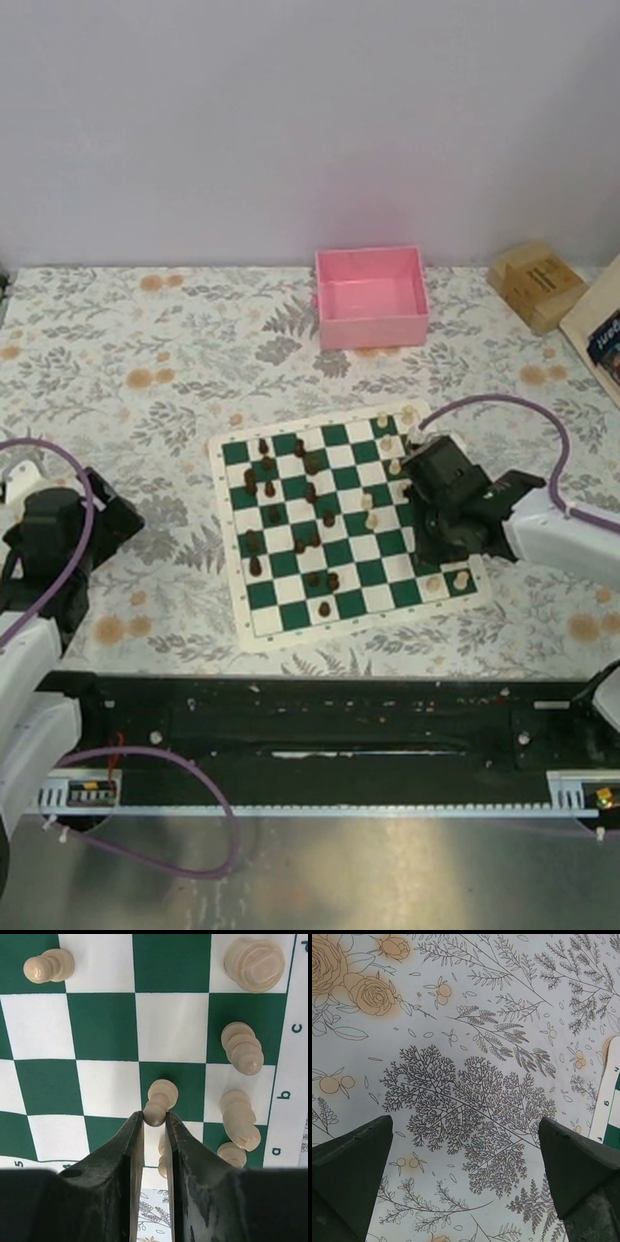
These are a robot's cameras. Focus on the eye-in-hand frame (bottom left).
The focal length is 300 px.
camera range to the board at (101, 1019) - 0.16 metres
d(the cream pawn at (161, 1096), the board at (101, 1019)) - 0.05 metres
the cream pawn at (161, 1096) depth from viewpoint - 0.16 metres
